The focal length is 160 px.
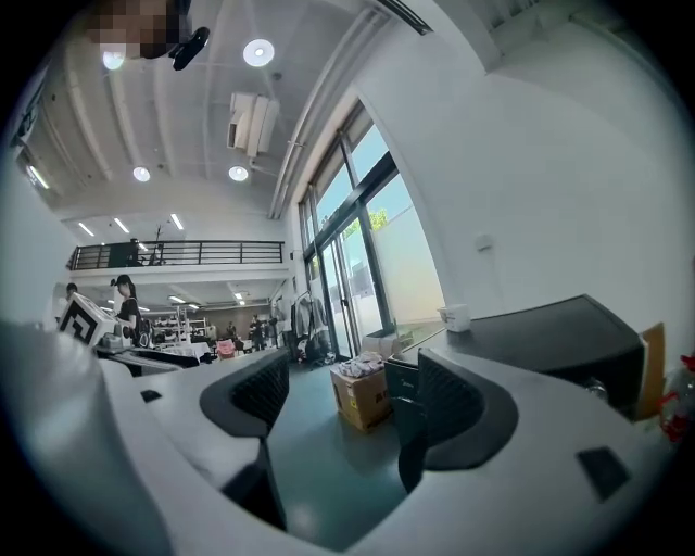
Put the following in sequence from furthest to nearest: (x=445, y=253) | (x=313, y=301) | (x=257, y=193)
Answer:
(x=257, y=193) → (x=313, y=301) → (x=445, y=253)

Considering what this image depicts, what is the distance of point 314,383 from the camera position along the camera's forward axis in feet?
7.223

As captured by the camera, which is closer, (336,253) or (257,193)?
(336,253)

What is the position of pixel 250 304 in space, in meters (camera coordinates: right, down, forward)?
(-3.595, 1.147, 5.244)

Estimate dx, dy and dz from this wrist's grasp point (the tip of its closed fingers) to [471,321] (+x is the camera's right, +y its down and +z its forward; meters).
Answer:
(0.542, 0.167, 0.510)

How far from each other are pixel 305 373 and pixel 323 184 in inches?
169.96

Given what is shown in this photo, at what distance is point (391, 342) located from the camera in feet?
4.547

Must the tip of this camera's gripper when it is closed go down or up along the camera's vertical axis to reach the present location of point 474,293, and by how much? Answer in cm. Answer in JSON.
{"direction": "down", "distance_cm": 9.1}

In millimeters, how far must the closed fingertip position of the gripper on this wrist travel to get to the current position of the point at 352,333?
2848

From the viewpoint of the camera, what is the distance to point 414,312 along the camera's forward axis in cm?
174.8

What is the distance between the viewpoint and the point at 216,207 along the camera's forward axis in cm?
440.4

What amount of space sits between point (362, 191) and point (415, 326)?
198.3cm

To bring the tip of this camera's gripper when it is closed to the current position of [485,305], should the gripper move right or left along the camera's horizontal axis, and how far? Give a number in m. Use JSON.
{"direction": "right", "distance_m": 0.886}

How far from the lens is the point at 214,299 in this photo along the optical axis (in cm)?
467.1

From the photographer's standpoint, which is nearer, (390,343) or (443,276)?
(443,276)

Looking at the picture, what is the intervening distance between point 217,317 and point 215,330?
467 mm

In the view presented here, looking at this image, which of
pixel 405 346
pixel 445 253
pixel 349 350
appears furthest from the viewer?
pixel 349 350

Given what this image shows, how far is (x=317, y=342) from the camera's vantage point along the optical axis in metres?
3.221

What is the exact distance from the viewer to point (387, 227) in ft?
6.775

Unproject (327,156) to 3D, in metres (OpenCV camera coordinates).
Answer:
(-0.607, -2.927, 3.632)

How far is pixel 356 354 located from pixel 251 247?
186.31 inches

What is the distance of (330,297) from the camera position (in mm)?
3539

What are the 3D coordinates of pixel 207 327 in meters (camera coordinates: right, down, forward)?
(-4.976, 1.912, 4.468)

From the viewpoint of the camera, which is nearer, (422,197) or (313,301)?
(422,197)

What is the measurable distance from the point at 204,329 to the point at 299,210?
17.523 feet

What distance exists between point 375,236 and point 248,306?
5.254 m

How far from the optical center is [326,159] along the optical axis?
3.680 meters
